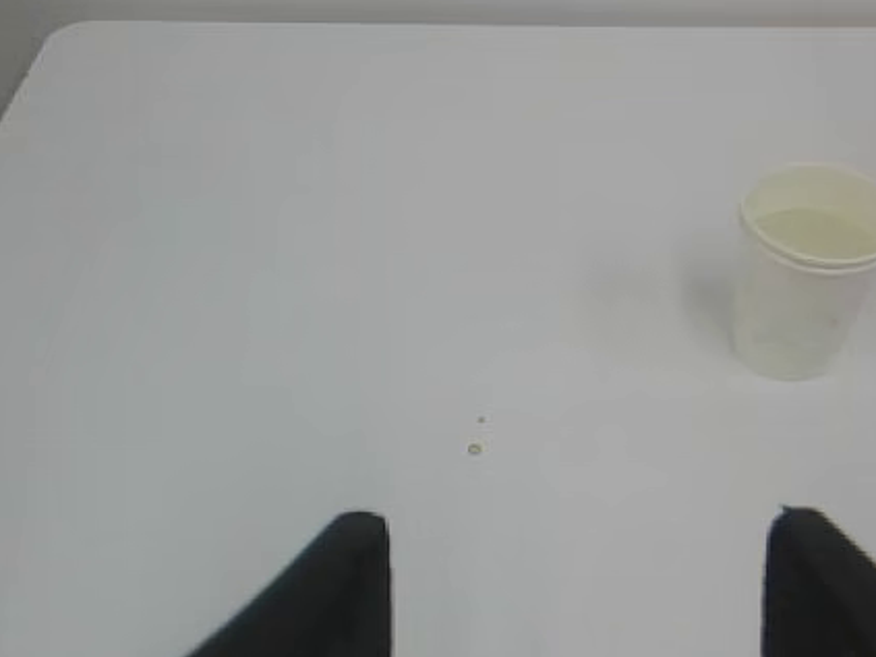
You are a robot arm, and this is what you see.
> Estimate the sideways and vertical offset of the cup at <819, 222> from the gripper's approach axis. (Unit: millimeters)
124 millimeters to the right, then 64 millimeters down
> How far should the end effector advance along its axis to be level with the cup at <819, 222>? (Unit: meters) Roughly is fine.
0.39 meters
